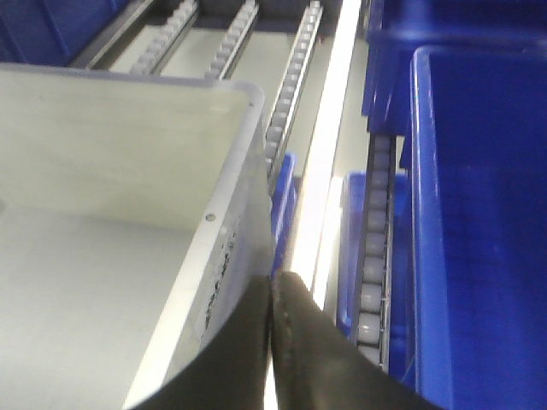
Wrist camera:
Q1. Is the surface at [136, 305] farther from the camera than the blue bin at [479, 213]?
A1. no

Q2. How far is the bright steel rail at [328, 154] from the blue bin at [479, 213]? Tell me briefly.
A2. Approximately 21.3 cm.

Q3. Need to know the nearer one: the surface at [31, 201] or the surface at [114, 55]. Tell me briefly.
A3. The surface at [31, 201], I think.

